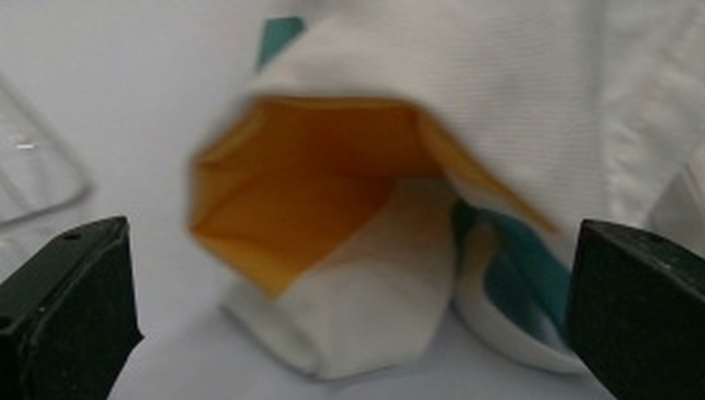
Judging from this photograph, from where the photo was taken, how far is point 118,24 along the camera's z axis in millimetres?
361

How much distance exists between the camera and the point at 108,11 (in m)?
0.372

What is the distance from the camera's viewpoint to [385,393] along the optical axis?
0.190 m

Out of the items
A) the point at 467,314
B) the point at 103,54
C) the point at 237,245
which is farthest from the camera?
the point at 103,54

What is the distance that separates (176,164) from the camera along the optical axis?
10.38 inches

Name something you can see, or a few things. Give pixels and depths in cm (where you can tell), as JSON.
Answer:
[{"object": "white cloth bag", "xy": [469, 100]}, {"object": "white desk", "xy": [176, 100], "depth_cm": 30.5}]

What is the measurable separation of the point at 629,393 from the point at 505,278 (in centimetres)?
12.6

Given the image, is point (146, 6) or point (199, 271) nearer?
point (199, 271)

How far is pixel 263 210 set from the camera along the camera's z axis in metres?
0.176

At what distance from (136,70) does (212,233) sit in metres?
0.194

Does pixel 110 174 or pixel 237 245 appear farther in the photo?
pixel 110 174

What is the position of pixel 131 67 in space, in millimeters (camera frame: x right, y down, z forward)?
(-132, -79, 323)

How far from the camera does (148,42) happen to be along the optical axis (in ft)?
1.151

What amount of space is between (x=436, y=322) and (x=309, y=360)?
0.158 feet

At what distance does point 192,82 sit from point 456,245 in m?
0.196

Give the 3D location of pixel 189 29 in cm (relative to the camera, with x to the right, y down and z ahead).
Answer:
(-11.2, -11.6, 37.6)

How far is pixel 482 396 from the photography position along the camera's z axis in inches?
7.82

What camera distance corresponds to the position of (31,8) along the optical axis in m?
0.356
